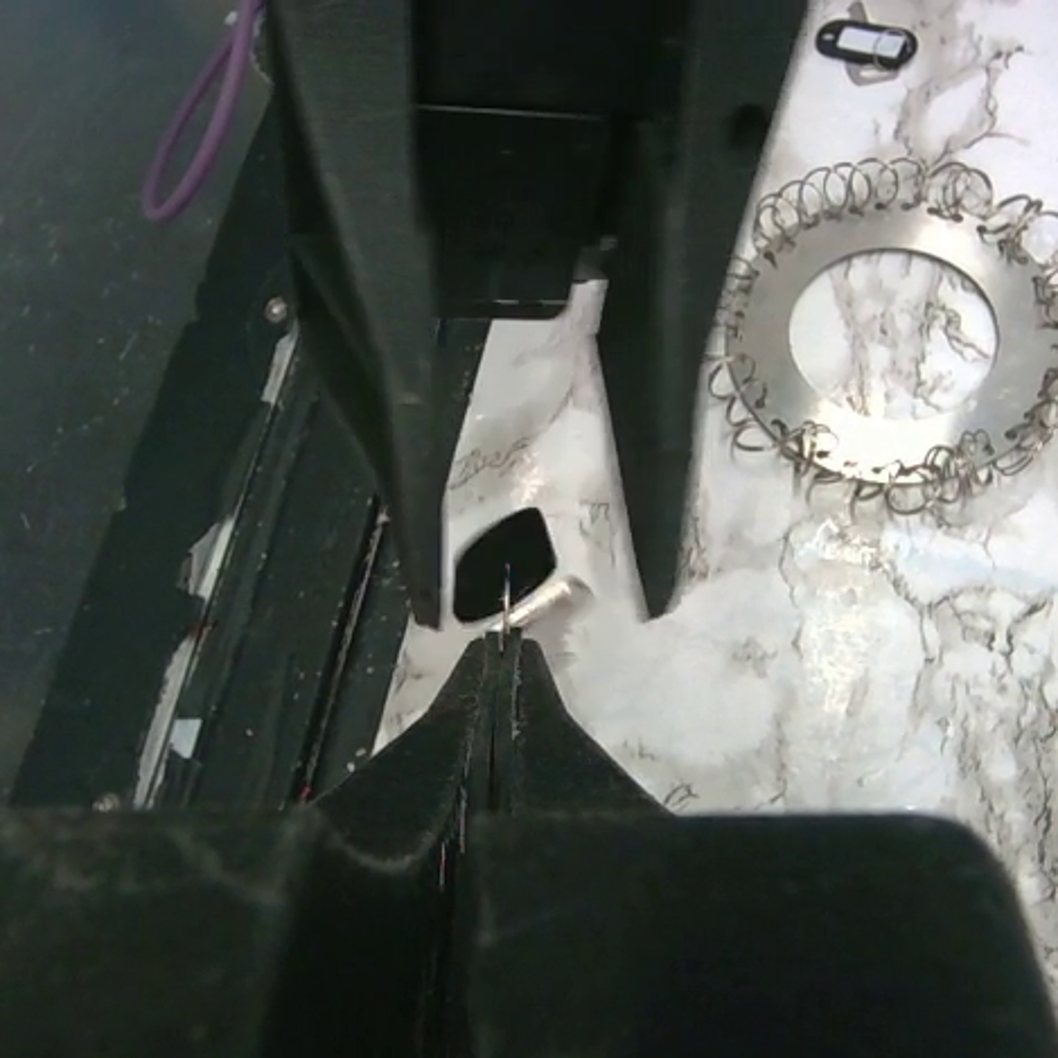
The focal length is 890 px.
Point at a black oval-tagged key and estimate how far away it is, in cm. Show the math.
Pixel: (844, 39)
Endpoints: (817, 36), (915, 52)
Apparent size = √((915 - 817)² + (52 - 36)²) = 99 px
Physical size ≈ 4.8 cm
Distance from the camera = focal length × physical size / apparent size = 890 × 4.8 / 99 = 43.2 cm
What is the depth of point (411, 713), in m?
0.360
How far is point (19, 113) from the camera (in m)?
0.509
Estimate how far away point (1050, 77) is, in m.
0.411
